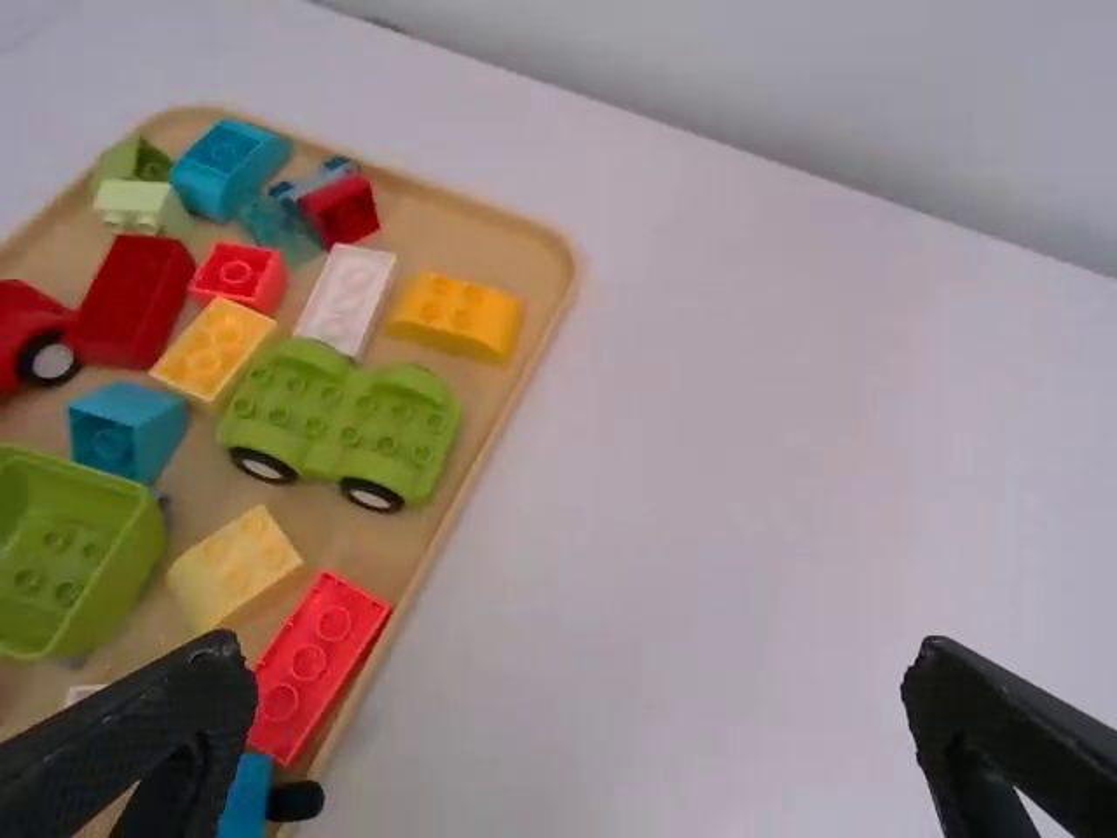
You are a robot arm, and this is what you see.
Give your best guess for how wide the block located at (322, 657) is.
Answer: 0.034 m
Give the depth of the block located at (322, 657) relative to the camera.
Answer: 0.256 m
